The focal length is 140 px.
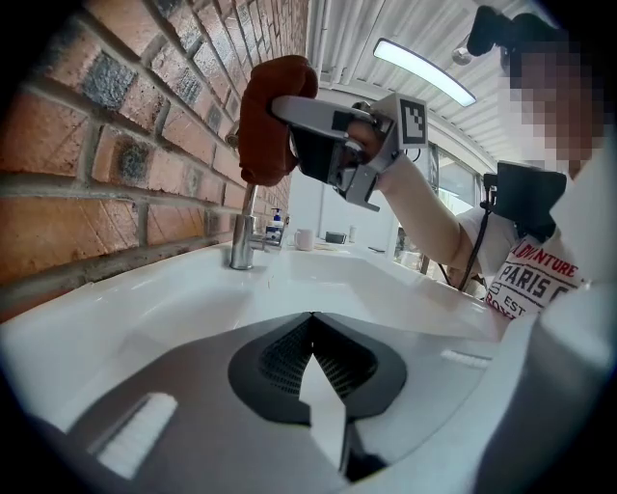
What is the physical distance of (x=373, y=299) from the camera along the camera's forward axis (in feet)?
1.336

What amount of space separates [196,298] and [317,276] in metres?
0.448

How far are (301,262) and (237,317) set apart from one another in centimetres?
41.6

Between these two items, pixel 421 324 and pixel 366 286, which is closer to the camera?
pixel 421 324

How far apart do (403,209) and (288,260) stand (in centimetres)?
40.8

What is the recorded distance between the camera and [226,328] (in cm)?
12.4

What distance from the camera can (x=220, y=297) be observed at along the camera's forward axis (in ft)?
0.538

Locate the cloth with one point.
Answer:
(269,119)

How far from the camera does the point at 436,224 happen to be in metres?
0.194

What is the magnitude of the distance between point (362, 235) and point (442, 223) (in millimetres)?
1399

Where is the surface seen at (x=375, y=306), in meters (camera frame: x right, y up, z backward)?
(0.191, -0.176, -0.381)

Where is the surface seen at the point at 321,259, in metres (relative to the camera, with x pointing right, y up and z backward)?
(0.048, -0.054, -0.576)

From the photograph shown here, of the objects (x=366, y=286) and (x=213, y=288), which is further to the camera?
(x=366, y=286)

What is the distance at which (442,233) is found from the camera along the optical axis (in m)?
0.197

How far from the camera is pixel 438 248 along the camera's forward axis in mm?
214

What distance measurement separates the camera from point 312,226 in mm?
1441

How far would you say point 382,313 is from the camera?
1.131 feet
